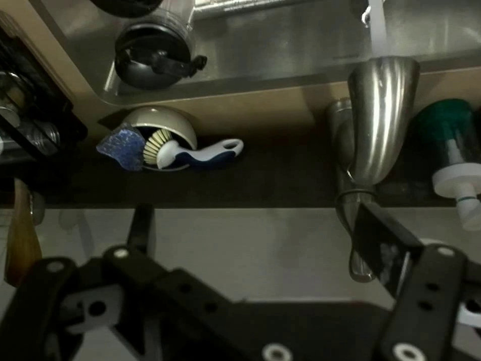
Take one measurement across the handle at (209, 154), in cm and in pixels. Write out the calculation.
Actual span ~ 10.2 cm
Endpoints: (177, 160), (241, 150)
Span in pixels = sqrt((241 - 177)**2 + (160 - 150)**2) = 65 px
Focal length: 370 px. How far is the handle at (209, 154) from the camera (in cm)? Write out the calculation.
Distance = focal length * actual span / span in pixels = 370 * 10.2 / 65 = 58.1 cm
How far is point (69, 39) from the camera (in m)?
0.511
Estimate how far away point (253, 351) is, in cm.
7.0
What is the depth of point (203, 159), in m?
0.571
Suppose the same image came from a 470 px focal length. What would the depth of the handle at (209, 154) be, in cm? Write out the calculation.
Distance = focal length * actual span / span in pixels = 470 * 10.2 / 65 = 73.8 cm
